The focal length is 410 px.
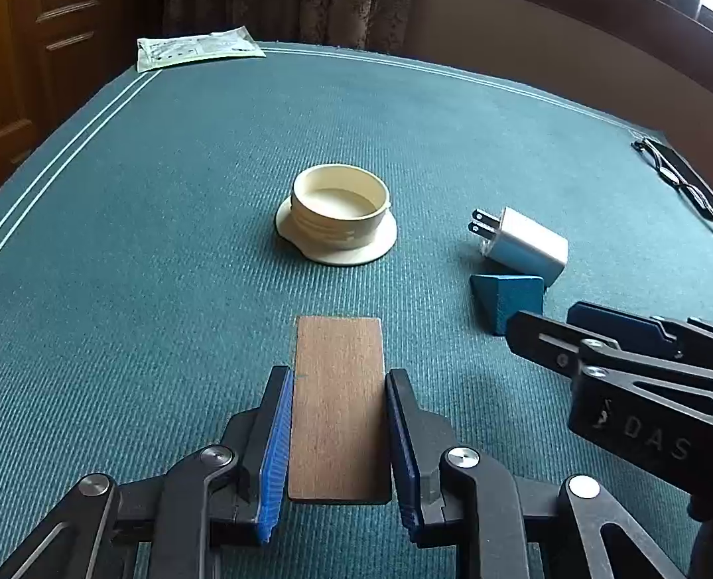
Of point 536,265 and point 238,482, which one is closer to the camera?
point 238,482

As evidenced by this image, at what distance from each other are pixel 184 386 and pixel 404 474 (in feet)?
0.328

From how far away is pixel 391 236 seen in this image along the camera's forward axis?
21.9 centimetres

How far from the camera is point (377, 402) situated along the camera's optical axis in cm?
11.4

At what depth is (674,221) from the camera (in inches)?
12.25

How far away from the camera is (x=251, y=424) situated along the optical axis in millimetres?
92

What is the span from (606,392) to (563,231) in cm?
19.5

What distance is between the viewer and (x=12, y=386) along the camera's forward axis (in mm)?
124

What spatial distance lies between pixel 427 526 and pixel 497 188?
0.837 feet

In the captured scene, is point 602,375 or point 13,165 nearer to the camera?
point 602,375

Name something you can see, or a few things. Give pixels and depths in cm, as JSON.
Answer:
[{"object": "blue block", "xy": [512, 298], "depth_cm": 18.6}, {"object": "flat brown wooden block", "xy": [339, 407], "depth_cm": 11.2}, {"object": "paper packet", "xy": [200, 49], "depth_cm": 38.3}]

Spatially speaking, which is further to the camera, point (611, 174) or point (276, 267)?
point (611, 174)

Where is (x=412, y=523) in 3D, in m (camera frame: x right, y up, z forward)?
(0.011, -0.046, 0.070)

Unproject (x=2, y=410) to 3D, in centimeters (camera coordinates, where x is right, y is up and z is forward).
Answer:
(-14.5, -5.3, 11.5)

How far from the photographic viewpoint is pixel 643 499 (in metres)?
0.134

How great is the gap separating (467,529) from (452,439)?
0.027 meters

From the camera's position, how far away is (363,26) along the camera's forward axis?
0.721 metres

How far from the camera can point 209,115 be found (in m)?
0.290
